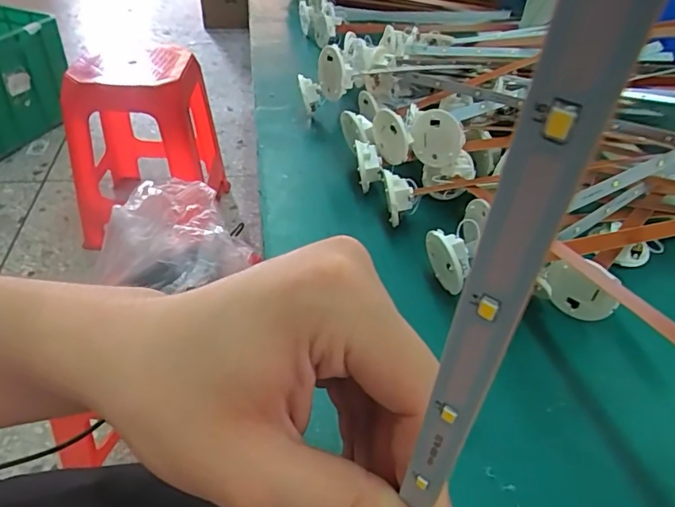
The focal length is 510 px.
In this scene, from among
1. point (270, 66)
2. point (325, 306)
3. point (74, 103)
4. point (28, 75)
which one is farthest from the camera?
point (28, 75)

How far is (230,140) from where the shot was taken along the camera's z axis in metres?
2.02

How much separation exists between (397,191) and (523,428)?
0.532ft

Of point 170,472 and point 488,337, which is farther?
point 170,472

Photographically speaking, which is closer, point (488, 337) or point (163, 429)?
point (488, 337)

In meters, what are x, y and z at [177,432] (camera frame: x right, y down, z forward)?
(-0.041, 0.046, 0.131)

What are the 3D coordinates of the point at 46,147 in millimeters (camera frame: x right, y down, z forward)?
(-1124, -408, 1950)

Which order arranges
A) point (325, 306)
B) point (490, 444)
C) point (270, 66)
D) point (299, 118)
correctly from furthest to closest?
1. point (270, 66)
2. point (299, 118)
3. point (490, 444)
4. point (325, 306)

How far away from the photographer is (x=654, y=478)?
223mm

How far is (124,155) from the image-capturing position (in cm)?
168.5

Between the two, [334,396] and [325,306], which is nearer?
[325,306]

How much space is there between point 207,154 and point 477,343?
1.60 meters

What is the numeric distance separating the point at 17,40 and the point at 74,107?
0.87 meters

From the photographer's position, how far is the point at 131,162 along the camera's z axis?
1.70 metres

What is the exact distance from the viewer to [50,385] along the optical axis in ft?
0.53

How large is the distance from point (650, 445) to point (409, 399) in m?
0.17

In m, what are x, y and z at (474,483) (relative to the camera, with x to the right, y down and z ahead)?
(0.059, 0.099, 0.217)

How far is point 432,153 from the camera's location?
0.35 metres

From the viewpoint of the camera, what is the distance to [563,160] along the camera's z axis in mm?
62

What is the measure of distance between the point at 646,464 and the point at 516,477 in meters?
0.06

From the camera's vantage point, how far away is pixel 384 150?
1.202 feet

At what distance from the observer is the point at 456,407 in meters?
0.10

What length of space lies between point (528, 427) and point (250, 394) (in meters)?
0.16
